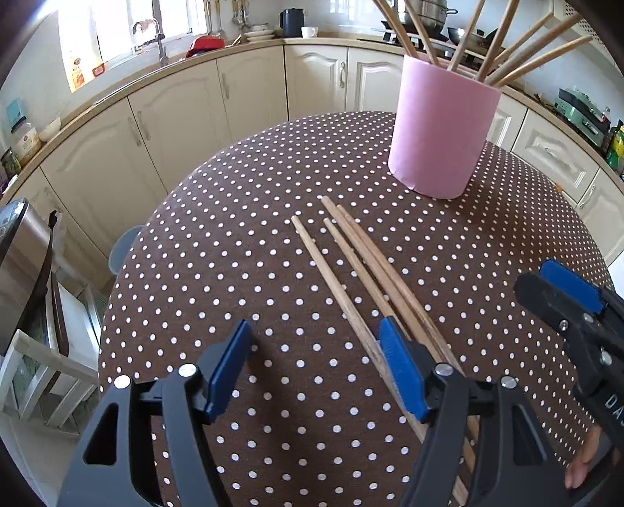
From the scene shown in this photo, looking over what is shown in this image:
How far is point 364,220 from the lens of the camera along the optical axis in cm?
16.6

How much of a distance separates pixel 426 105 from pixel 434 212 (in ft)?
0.28

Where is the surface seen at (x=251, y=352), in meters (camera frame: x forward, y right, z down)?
(0.116, -0.033, 0.047)

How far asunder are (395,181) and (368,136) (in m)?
0.09

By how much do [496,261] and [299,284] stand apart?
14.8 cm

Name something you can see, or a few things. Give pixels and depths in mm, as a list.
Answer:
- loose chopsticks (360, 270): 139 mm
- dotted tablecloth (234, 250): 153 mm
- pink holder (443, 133): 135 mm

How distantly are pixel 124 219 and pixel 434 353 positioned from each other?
1.16 metres

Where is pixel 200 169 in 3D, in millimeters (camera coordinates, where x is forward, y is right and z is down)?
(212, -115, -93)

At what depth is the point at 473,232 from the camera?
16.0cm

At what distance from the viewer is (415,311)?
12.5 centimetres

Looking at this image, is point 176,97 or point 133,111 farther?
point 176,97

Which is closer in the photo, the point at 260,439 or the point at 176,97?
the point at 260,439

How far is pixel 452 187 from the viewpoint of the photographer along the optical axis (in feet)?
0.56

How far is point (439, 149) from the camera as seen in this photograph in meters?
0.15

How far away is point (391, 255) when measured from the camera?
0.15m

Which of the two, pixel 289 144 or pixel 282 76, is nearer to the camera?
pixel 289 144

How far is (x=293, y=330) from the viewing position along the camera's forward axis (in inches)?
4.84

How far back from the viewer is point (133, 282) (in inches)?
5.47
